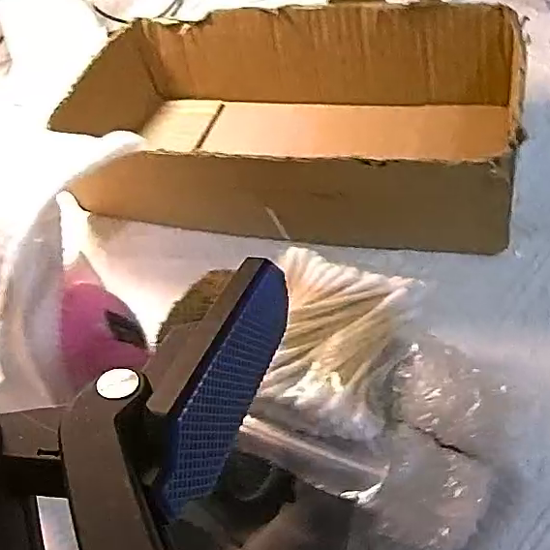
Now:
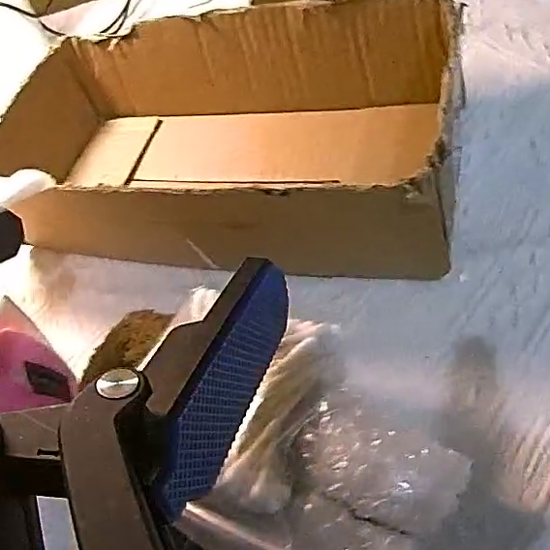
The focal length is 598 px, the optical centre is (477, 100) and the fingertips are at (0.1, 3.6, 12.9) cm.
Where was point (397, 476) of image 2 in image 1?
[479, 409]
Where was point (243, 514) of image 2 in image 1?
[342, 442]
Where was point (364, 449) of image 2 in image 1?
[453, 383]
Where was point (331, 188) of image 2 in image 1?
[425, 161]
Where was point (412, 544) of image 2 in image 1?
[489, 471]
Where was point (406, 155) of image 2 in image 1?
[467, 147]
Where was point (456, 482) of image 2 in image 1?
[522, 422]
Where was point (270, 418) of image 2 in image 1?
[363, 359]
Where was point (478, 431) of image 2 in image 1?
[540, 379]
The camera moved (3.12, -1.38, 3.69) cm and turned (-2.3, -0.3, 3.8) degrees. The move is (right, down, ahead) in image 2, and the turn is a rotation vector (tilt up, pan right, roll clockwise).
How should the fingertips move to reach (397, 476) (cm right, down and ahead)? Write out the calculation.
In image 1: (479, 409)
Lens distortion: too large to triangulate
Estimated depth ≈ 14.6 cm
Right of the camera ≈ -2.3 cm
Down from the camera ≈ 10.8 cm
From the fingertips = (right, down, depth) - fingertips = (-2.3, 10.8, 14.6) - (0.1, 3.6, 12.9) = (-2.4, 7.2, 1.7) cm
Is that point where the fingertips would close? no
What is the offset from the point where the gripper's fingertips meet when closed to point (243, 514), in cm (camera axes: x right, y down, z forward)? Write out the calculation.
In image 1: (342, 442)
Lens distortion: too large to triangulate
Estimated depth ≈ 12.7 cm
Right of the camera ≈ -6.5 cm
Down from the camera ≈ 11.5 cm
From the fingertips = (right, down, depth) - fingertips = (-6.5, 11.5, 12.7) - (0.1, 3.6, 12.9) = (-6.6, 7.9, -0.2) cm
Is that point where the fingertips would close? no
